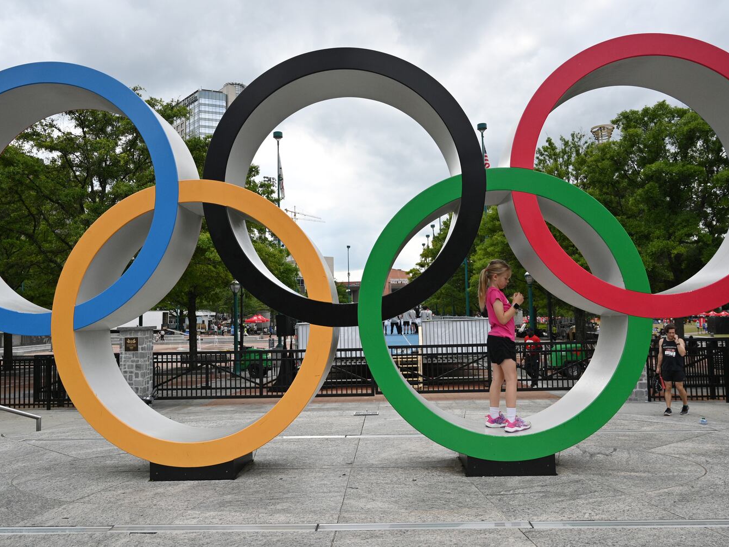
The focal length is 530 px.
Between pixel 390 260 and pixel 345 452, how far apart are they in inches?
112

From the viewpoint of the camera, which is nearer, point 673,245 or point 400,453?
point 400,453

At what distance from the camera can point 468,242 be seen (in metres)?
5.81

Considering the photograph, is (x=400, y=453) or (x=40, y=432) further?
(x=40, y=432)

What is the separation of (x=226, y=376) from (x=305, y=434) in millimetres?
6464

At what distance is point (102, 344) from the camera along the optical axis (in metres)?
6.54

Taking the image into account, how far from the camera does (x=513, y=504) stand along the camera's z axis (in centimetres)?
488

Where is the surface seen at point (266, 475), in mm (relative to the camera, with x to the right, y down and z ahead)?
(-1109, 2289, 6014)

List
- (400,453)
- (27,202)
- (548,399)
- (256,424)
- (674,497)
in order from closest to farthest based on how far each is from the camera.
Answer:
1. (674,497)
2. (256,424)
3. (400,453)
4. (548,399)
5. (27,202)

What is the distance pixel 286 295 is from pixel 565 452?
13.5 feet

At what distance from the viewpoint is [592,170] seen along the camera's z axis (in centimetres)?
2245

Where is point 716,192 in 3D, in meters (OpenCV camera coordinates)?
(13.42, -3.07, 20.19)

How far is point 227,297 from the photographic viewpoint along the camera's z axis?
2067 inches

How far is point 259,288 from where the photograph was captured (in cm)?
607

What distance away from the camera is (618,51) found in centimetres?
584

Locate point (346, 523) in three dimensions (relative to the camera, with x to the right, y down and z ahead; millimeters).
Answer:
(-152, 2101, 4465)

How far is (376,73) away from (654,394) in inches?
415

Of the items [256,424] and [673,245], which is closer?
[256,424]

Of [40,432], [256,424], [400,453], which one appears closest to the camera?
[256,424]

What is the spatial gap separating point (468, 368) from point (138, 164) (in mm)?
12656

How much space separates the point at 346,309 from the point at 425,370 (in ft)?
37.4

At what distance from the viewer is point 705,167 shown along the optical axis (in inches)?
796

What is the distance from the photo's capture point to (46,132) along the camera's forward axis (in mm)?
17773
